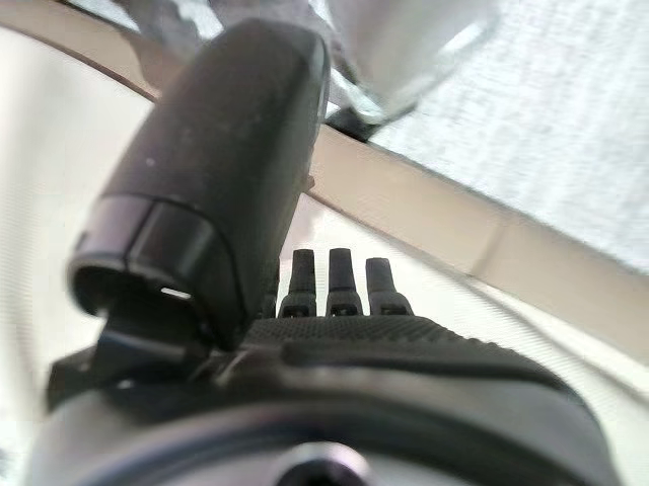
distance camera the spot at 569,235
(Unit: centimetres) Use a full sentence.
The z-distance from the camera to the spot at 569,235 is 51.3 cm.
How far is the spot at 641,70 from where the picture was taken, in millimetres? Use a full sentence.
The depth of the spot at 641,70 is 446 mm.
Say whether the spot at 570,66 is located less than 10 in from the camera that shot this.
No
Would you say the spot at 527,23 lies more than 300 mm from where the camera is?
Yes
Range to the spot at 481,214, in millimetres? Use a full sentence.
The z-distance from the camera to the spot at 481,214 is 311 mm.
